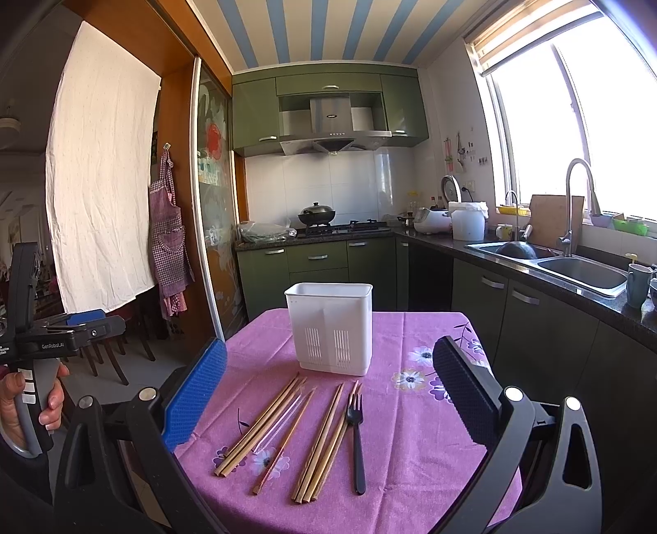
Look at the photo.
### What's the distance to the spot at pixel <389, 64> from the camera position? I need it in centimeters. Answer in a sentence.
The camera is 174 centimetres from the spot at pixel <389, 64>.

### What's the distance to the spot at pixel <251, 224> from the camera position? I need it in centimeters. Answer in a sentence.
The camera is 204 centimetres from the spot at pixel <251, 224>.

### What's the distance to the spot at pixel <176, 349> from the camera position? I need it in centimeters. Answer in a sentence.
The camera is 188 centimetres from the spot at pixel <176, 349>.

### What's the distance to the spot at pixel <230, 143> from the camera position? I need it in centimeters. Answer in a sentence.
The camera is 188 centimetres from the spot at pixel <230, 143>.

